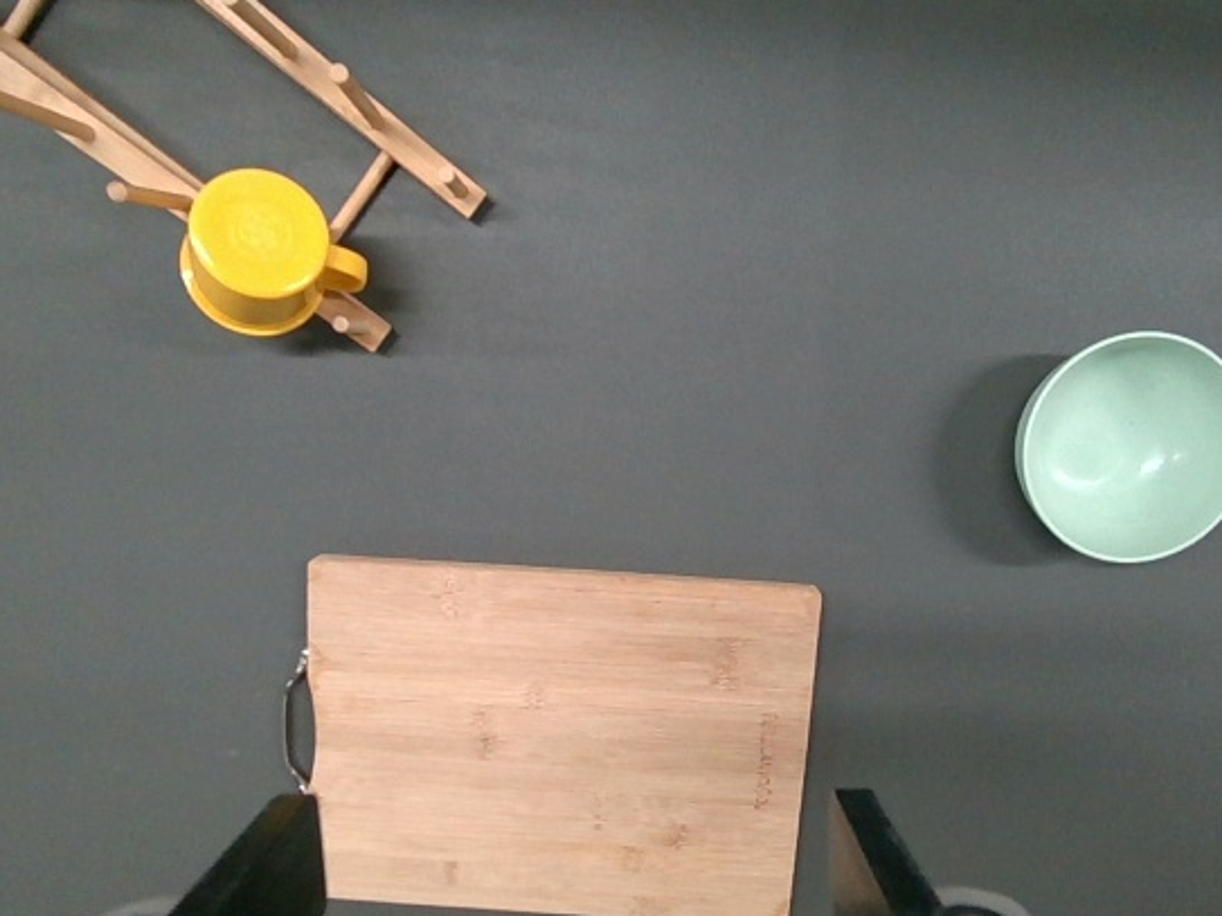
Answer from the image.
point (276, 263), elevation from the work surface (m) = 0.102
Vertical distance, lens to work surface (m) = 0.559
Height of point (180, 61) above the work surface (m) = 0.000
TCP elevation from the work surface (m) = 0.406
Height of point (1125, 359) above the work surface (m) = 0.025
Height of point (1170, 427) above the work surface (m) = 0.020
